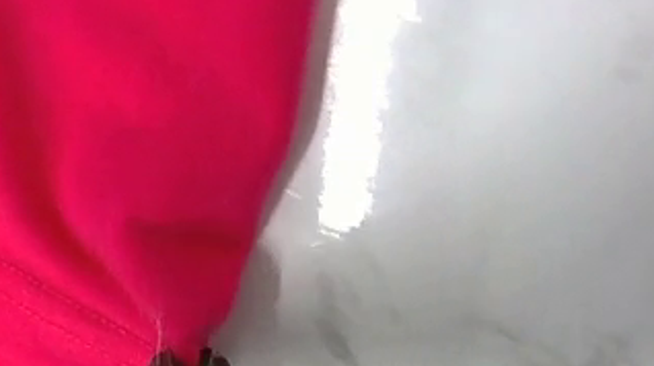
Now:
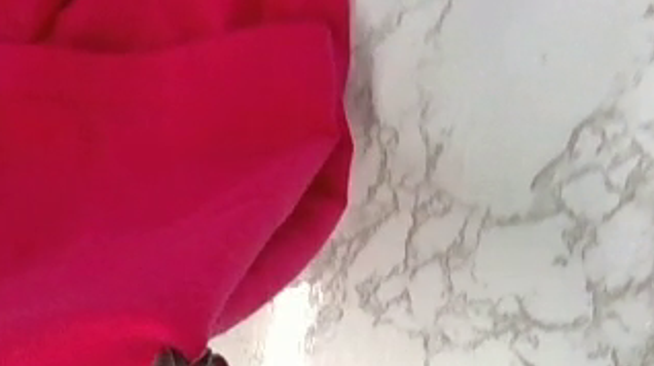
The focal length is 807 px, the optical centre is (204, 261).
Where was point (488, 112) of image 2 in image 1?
out of view
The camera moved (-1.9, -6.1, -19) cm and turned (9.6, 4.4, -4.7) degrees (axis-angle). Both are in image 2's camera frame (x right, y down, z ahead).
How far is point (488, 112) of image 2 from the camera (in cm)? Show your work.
Same point in image 1: out of view, so can't triangulate
Depth ≈ 26.7 cm
